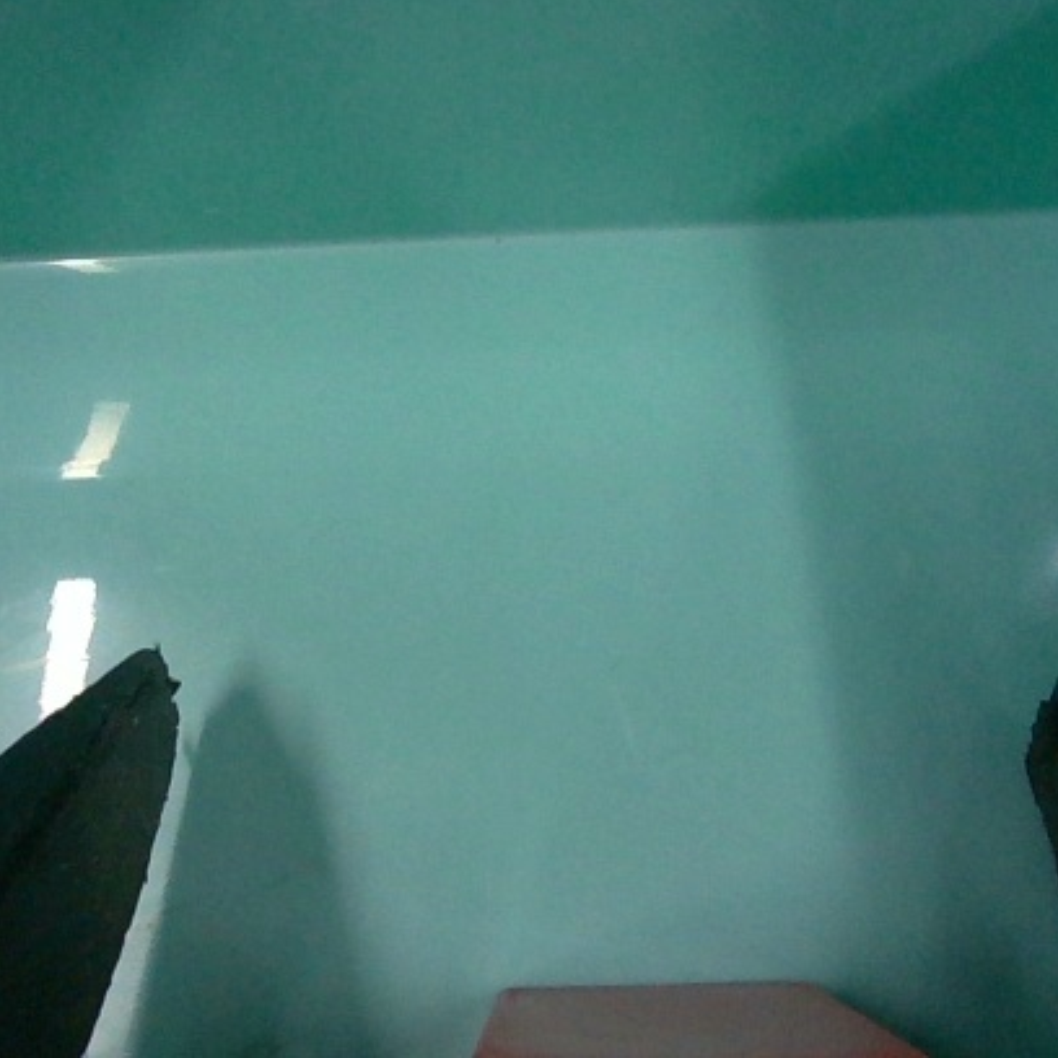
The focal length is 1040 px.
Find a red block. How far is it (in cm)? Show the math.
Location: (675, 1017)
Opposite edges: (488, 1019), (869, 1019)
Size in the image = 869 - 488 = 381 px
True size ≈ 3.4 cm
Depth = focal length × true size / size in the image = 1040 × 3.4 / 381 = 9.3 cm
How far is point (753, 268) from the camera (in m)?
0.12
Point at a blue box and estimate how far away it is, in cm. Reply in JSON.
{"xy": [493, 47], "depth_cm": 9.8}
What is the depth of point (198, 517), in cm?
11.5
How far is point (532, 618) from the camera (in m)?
0.11
